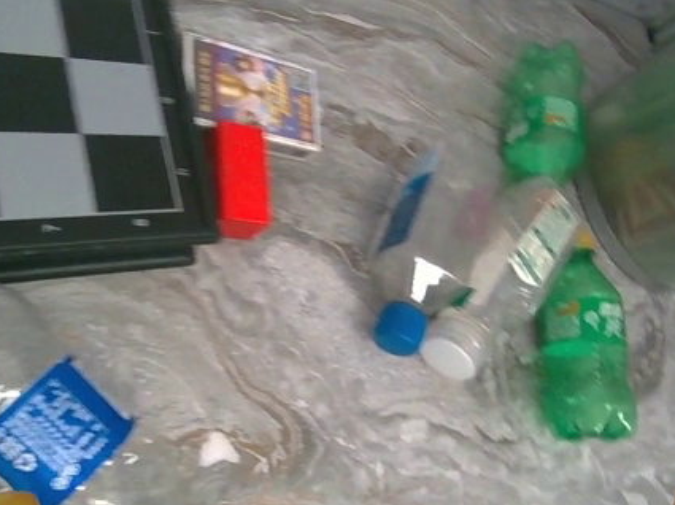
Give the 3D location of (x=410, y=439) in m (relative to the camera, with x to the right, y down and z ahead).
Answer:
(0.047, 0.119, 0.391)

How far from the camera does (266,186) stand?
356 millimetres

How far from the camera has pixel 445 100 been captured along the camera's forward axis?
0.511 meters

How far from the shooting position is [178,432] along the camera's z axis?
0.316 m

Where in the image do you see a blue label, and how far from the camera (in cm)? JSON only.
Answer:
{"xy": [45, 434], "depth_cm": 23.4}

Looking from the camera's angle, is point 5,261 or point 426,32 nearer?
point 5,261

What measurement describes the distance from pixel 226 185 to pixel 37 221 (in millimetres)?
101

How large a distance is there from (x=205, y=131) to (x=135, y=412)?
0.162 m

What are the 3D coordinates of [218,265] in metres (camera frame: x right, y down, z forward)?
(-0.068, 0.008, 0.358)

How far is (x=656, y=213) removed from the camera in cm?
52.0

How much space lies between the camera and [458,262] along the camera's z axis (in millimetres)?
389

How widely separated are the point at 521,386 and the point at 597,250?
0.178 m

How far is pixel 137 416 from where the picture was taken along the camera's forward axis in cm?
30.8

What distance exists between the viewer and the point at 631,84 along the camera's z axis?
55.3 centimetres

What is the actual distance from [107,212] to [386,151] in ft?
0.742

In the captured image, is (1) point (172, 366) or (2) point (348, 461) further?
(2) point (348, 461)

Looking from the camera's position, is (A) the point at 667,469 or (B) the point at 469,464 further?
(A) the point at 667,469

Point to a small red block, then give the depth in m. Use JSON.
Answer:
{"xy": [242, 180], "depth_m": 0.349}

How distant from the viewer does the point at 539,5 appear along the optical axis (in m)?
0.637
